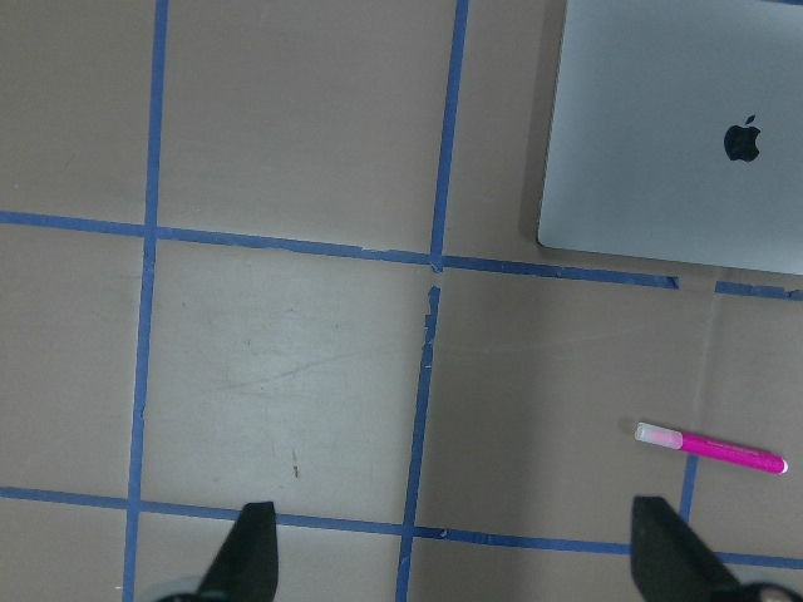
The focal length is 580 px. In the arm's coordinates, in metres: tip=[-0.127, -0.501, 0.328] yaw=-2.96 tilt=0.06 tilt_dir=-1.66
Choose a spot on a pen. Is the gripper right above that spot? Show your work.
Pen: pixel (695, 444)
Spot straight below the gripper: (417, 347)
Offset right in the image ≈ 0.236 m
Offset up in the image ≈ -0.088 m
Image right, in the arm's axes = (cos(yaw), sin(yaw)) = (cos(-2.96), sin(-2.96)) = (-0.984, -0.181)
Image up, in the arm's axes = (-sin(yaw), cos(yaw)) = (0.181, -0.984)
Move = offset right × image right + offset up × image up = 0.236 × (-0.984, -0.181) + (-0.088) × (0.181, -0.984) = (-0.248, 0.044) m
Target = tip + move = (-0.127, -0.501) + (-0.248, 0.044) = (-0.375, -0.457) m
Distance to move = √((-0.248)² + 0.044²) = 0.252 m
Lined up (within 0.02 m)? 0.252 ≥ 0.02, so no
